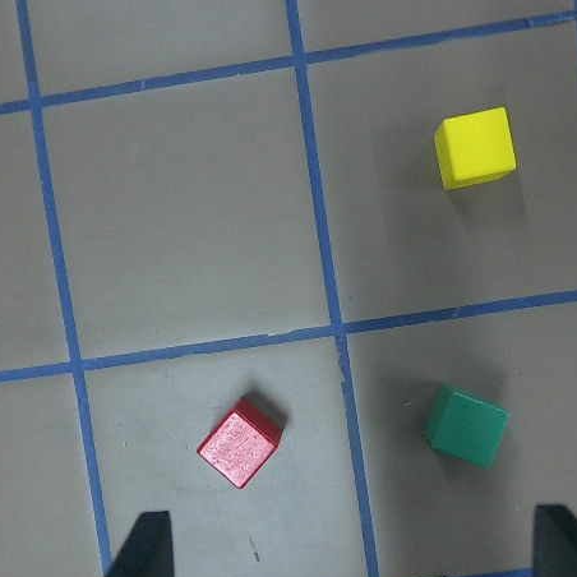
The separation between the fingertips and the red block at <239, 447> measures 13.2 in.
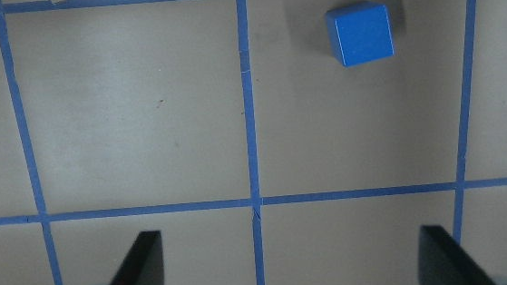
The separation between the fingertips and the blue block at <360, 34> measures 10.5 in.
